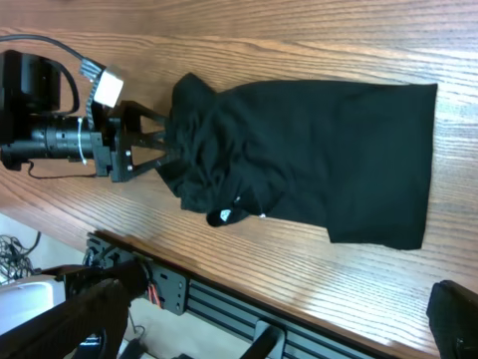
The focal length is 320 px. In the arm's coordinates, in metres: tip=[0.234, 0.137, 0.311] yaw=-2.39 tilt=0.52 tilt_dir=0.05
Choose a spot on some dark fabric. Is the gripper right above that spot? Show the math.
Dark fabric: at (306, 151)
Spot straight below the gripper: (386, 185)
Gap right in the image ≈ -0.098 m
Gap up in the image ≈ 0.037 m
Image right, in the arm's axes = (cos(yaw), sin(yaw)) = (cos(-2.39), sin(-2.39)) = (-0.731, -0.683)
Image up, in the arm's axes = (-sin(yaw), cos(yaw)) = (0.683, -0.731)
Move = gap right × image right + gap up × image up = -0.098 × (-0.731, -0.683) + 0.037 × (0.683, -0.731) = (0.097, 0.040) m
Goal = tip + move = (0.234, 0.137) + (0.097, 0.040) = (0.331, 0.177) m
Distance to move = √(0.097² + 0.040²) = 0.105 m
Lined up (within 0.02 m)? 0.105 ≥ 0.02, so no
